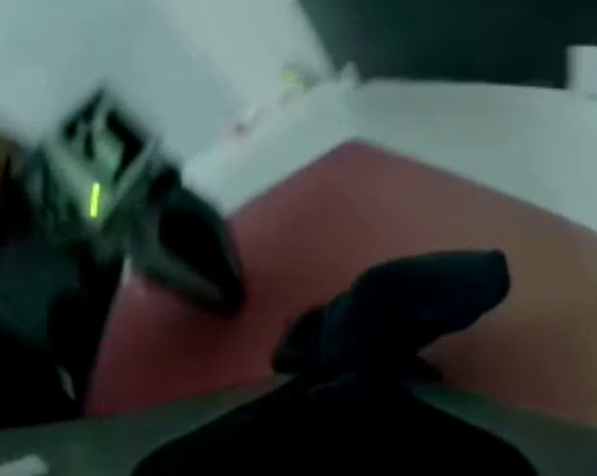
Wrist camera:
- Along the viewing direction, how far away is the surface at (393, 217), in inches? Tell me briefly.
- Approximately 10.2 inches.
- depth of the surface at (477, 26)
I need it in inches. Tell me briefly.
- The surface at (477, 26) sits about 11.5 inches away.
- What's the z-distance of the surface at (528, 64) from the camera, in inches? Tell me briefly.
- Close to 10.6 inches.
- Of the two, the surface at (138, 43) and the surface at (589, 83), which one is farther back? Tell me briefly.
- The more distant is the surface at (138, 43).
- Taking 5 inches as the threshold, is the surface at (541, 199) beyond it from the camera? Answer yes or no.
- Yes.
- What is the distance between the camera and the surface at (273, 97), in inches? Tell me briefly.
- About 35.7 inches.
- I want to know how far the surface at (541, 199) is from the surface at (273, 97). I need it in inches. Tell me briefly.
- My estimate is 33.9 inches.
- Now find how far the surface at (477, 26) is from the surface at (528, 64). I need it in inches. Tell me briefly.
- Close to 3.0 inches.
